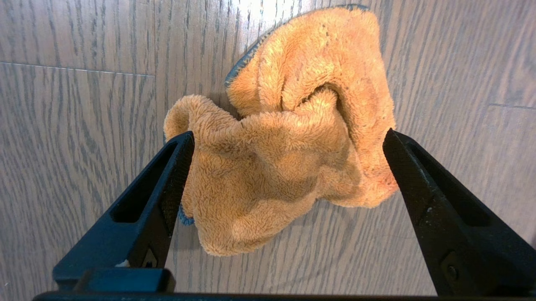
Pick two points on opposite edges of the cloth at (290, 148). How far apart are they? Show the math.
Physical size ≈ 12.6 cm
Edge pixels: (253, 44), (311, 206)
Apparent size = √((311 − 253)² + (206 − 44)²) = 172 px
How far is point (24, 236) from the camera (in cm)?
21.5
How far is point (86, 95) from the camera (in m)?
0.188
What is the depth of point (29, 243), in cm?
21.7
